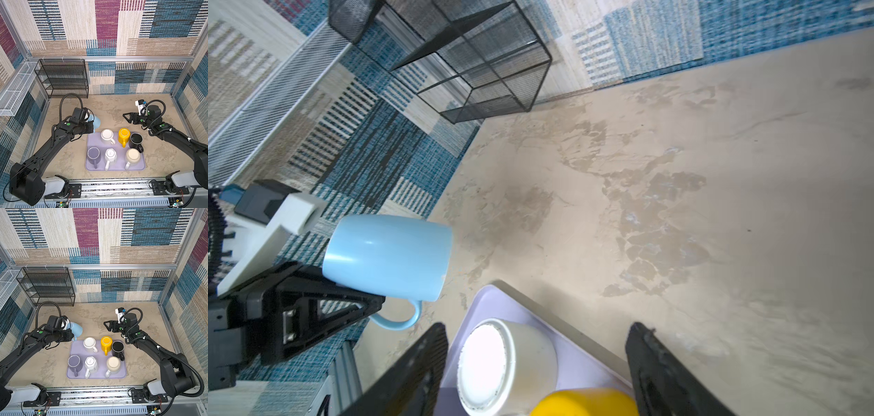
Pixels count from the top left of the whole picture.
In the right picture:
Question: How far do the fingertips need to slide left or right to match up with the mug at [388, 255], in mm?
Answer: 141 mm left

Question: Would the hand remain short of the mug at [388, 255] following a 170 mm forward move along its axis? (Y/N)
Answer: N

